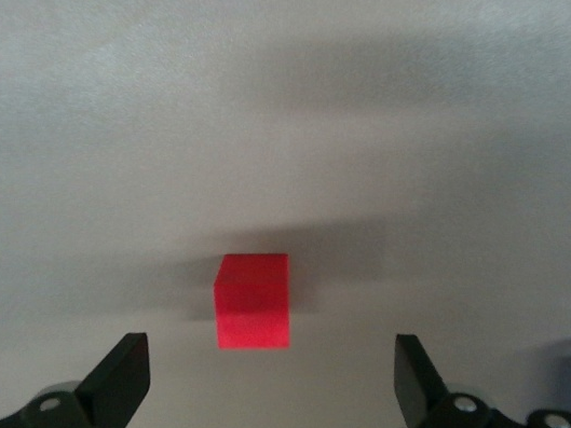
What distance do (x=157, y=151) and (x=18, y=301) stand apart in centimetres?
11.6

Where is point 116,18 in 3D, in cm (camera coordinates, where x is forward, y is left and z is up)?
(18.7, 7.6, 8.8)

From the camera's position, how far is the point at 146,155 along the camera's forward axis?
20.6 cm

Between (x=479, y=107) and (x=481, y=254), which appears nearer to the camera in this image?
(x=479, y=107)

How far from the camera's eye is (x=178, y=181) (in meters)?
0.210

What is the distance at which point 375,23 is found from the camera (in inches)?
7.32

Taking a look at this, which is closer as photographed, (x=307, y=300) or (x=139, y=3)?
(x=139, y=3)

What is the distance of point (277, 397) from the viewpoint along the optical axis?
0.251 m

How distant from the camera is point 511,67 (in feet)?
0.626

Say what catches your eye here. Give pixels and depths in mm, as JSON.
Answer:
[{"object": "red cube", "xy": [253, 302], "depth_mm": 189}]

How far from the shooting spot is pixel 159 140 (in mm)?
204

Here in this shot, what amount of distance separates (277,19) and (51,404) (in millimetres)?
166

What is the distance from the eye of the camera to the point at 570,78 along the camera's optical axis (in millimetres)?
192

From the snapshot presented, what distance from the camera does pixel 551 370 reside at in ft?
0.798

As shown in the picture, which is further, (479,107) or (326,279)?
(326,279)

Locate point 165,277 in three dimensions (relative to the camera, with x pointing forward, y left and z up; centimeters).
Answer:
(22.7, 6.4, -3.4)

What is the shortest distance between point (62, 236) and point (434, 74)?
0.203 meters

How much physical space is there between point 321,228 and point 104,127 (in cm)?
11.7
